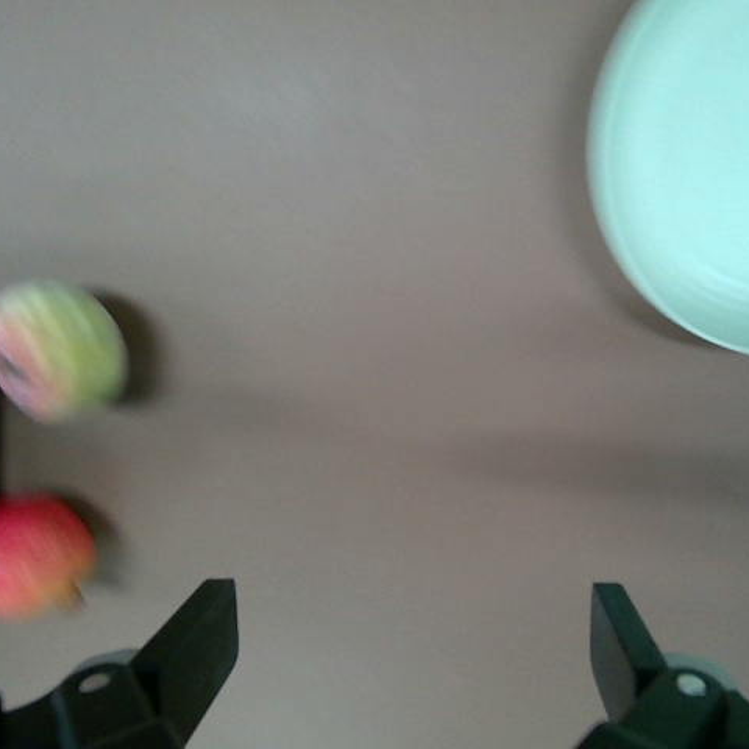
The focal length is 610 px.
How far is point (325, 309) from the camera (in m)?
0.386
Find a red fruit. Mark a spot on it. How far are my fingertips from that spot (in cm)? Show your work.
Where the fingertips would meet: pixel (419, 596), depth ≈ 16.4 cm
Red fruit: pixel (24, 546), depth ≈ 40.4 cm
Forward = object depth - fingertip depth = 40.4 - 16.4 = 24.0 cm
Right of the fingertips ≈ -28.4 cm
Down from the fingertips ≈ 5.5 cm
Straight-line distance = √(forward² + right² + down²) = √(24.0² + (-28.4)² + 5.5²) = 37.6 cm
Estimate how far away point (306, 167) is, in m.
0.364
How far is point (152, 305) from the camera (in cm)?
40.1
